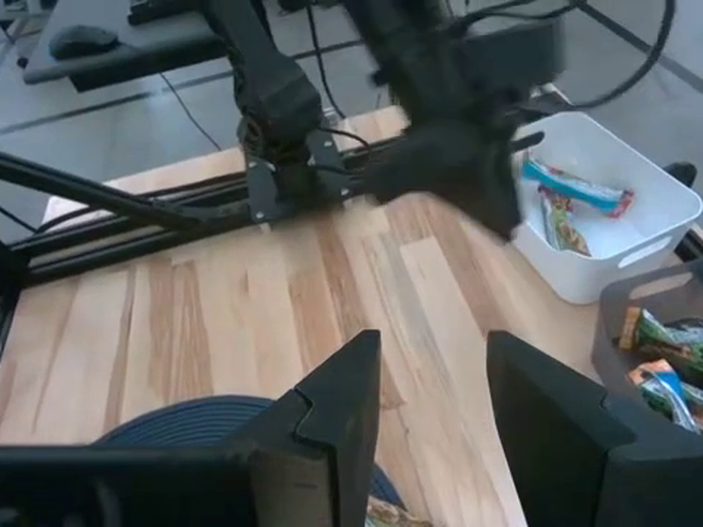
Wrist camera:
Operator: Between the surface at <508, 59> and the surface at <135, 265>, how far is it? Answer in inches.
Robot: 19.6 inches.
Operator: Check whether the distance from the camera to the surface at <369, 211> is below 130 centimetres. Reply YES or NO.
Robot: YES.
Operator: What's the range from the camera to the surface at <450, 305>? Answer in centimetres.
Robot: 48.3 centimetres.
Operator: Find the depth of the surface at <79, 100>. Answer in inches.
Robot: 113.1 inches.
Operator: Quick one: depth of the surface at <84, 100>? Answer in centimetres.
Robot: 286.7 centimetres.
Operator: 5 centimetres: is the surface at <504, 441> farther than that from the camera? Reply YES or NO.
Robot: YES.
